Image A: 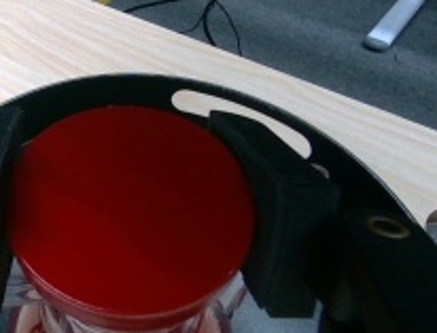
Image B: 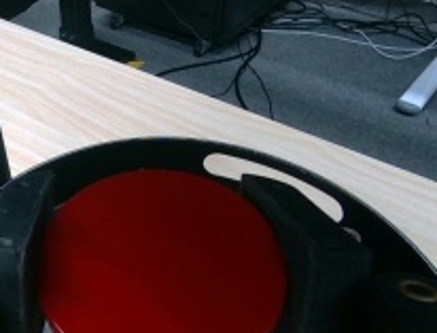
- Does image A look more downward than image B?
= yes
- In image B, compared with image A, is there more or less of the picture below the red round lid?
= less
